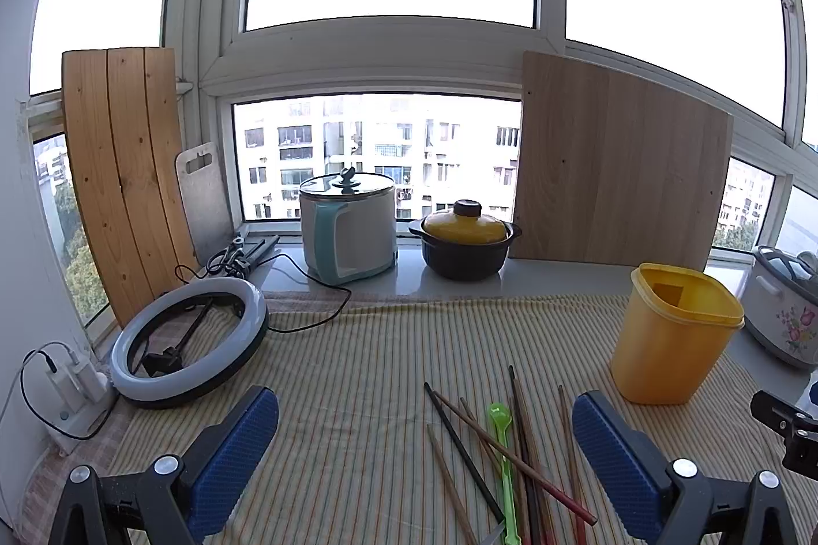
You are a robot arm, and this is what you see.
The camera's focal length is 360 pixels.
[request] Width across the white-teal cooker seen at x=348, y=231, please.
a) 0.288 meters b) 0.160 meters
[reply] b
[request] Which of these is closer to the viewer: the striped cloth seen at x=352, y=387 or the yellow-lidded pot seen at x=462, y=240?
a) the striped cloth b) the yellow-lidded pot
[reply] a
[request] Depth of the yellow tub seen at x=673, y=337 from the viewer?
a) 0.141 meters b) 0.097 meters c) 0.297 meters d) 0.204 meters
[reply] c
[request] Which one is closer to the lens, the green plastic spoon seen at x=502, y=463 or the white-teal cooker seen at x=348, y=231, in this image?
a) the green plastic spoon b) the white-teal cooker
[reply] a
